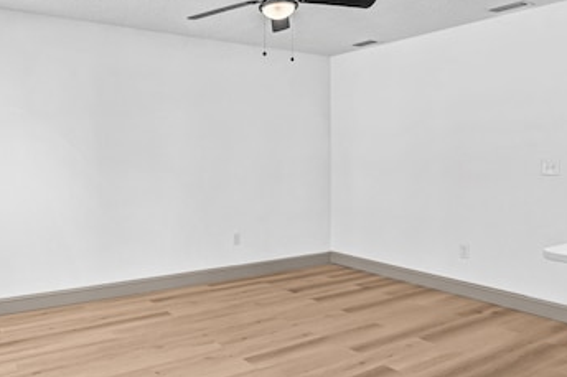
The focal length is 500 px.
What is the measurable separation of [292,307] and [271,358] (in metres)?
1.15

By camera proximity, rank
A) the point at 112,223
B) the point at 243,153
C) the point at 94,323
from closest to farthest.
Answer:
the point at 94,323 < the point at 112,223 < the point at 243,153

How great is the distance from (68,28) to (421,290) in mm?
4128

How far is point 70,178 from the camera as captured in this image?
4.25 m

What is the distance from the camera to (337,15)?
435cm

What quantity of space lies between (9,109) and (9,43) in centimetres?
55

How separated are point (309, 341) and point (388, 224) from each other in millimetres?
2347

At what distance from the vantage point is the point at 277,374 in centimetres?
308

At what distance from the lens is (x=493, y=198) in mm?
4794

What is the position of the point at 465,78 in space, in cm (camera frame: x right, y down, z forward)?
(168, -105, 495)

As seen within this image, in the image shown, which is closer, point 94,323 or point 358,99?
point 94,323

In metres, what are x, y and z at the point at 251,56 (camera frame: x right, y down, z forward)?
(-0.37, -1.46, 5.48)

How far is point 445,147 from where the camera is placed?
5.14 m

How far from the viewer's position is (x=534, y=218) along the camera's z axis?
452 centimetres

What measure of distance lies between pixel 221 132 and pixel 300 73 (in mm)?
1308

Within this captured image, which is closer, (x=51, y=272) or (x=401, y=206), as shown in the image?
(x=51, y=272)

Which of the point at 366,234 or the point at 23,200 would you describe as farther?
the point at 366,234

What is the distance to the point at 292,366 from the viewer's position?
3.22 m

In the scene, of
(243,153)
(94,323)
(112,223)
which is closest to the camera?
(94,323)

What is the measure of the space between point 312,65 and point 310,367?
12.6ft

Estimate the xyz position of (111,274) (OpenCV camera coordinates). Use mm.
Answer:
(-1606, 794, 4537)

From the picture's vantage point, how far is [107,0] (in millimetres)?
3729

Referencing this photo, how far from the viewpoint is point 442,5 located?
423cm
